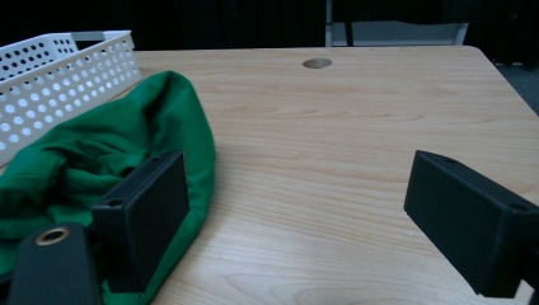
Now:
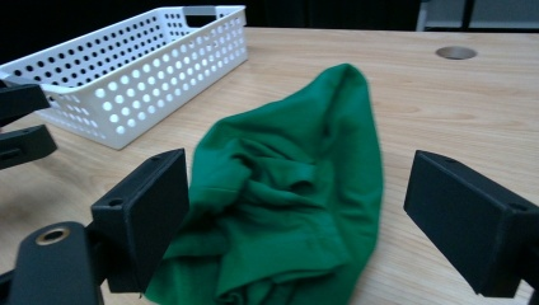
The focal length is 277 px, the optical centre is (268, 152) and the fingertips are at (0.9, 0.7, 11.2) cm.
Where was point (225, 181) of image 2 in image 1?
[34, 168]
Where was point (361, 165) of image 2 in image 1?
[190, 152]
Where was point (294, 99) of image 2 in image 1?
[118, 101]
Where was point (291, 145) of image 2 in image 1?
[124, 140]
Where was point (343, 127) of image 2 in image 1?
[171, 122]
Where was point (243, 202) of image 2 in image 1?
[73, 191]
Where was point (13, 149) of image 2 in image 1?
out of view
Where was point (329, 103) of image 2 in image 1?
[150, 102]
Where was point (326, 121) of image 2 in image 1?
[153, 118]
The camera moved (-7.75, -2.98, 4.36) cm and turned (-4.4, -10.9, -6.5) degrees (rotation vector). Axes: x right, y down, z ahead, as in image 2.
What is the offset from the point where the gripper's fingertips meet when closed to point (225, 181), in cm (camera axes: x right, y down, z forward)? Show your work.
In image 1: (34, 168)
Lens distortion: small
Without the rotation = (34, 168) rotated by (4.4, 10.9, 6.5) degrees = (113, 125)
Disparity in x = 113 − 225 = -112 px
Pixels from centre = 113 − 268 = -155 px
Depth = (focal length × move right − pixels from centre × move ahead) / disparity = (277 × (-7.75) − (-155) × 4.36) / (-112) = (-2146.75 − (-675.8)) / (-112) = -1470.95 / (-112) = 13.1 cm
Right of the camera = (x − centre x) × depth / focal length = (225 − 268) × 13.1 / 277 = -2.0 cm
Down from the camera = (y − centre y) × depth / focal length = (181 − 152) × 13.1 / 277 = 1.4 cm
From the fingertips = (right, down, depth) − fingertips = (-2.0, 1.4, 13.1) − (0.9, 0.7, 11.2) = (-2.9, 0.7, 1.9) cm
Between the fingers? no
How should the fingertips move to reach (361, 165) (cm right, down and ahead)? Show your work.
In image 1: (190, 152)
Lens distortion: small
Without the rotation = (190, 152) rotated by (4.4, 10.9, 6.5) degrees = (246, 125)
Disparity in x = 246 − 361 = -115 px
Pixels from centre = 246 − 268 = -22 px
Depth = (focal length × move right − pixels from centre × move ahead) / disparity = (277 × (-7.75) − (-22) × 4.36) / (-115) = (-2146.75 − (-95.92)) / (-115) = -2050.83 / (-115) = 17.8 cm
Right of the camera = (x − centre x) × depth / focal length = (361 − 268) × 17.8 / 277 = 6.0 cm
Down from the camera = (y − centre y) × depth / focal length = (165 − 152) × 17.8 / 277 = 0.8 cm
From the fingertips = (right, down, depth) − fingertips = (6.0, 0.8, 17.8) − (0.9, 0.7, 11.2) = (5.1, 0.1, 6.6) cm
Between the fingers? no
